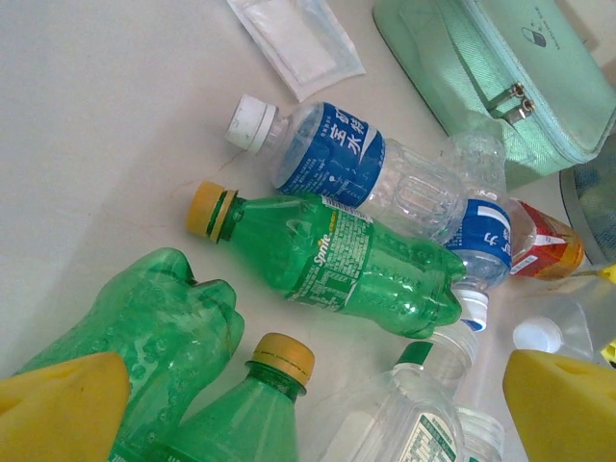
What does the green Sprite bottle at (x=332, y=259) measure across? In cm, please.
I'd put it at 5.7 cm.

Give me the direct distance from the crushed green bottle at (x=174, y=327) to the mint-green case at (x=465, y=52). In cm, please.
Around 33.6 cm, point to point.

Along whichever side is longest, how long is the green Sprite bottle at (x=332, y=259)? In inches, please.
Approximately 6.0 in.

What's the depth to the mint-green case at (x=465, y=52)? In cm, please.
The mint-green case at (x=465, y=52) sits about 33.7 cm away.

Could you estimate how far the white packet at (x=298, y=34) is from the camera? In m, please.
It's roughly 0.316 m from the lens.

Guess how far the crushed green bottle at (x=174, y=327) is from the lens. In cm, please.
Maybe 14.4 cm.

